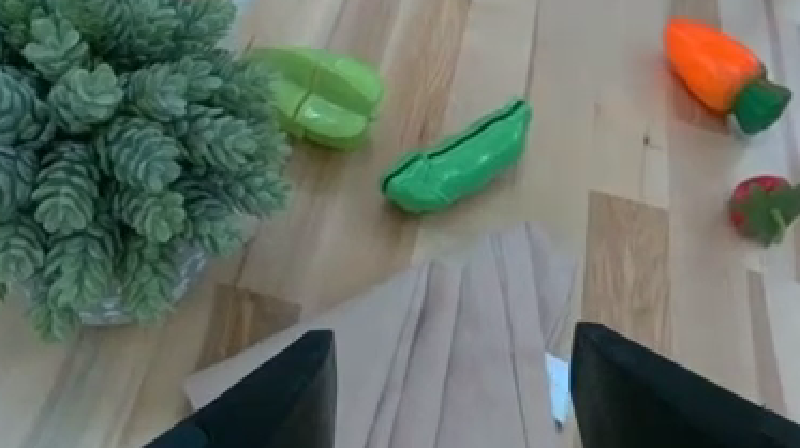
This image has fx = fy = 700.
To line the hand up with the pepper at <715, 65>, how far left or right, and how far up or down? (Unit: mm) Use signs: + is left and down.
-186, -10
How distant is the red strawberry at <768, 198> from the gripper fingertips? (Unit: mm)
324
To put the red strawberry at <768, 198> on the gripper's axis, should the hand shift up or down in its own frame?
down
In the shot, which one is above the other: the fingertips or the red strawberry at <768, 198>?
the red strawberry at <768, 198>
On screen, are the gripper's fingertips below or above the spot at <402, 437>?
above
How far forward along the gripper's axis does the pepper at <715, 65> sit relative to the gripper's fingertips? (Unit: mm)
330
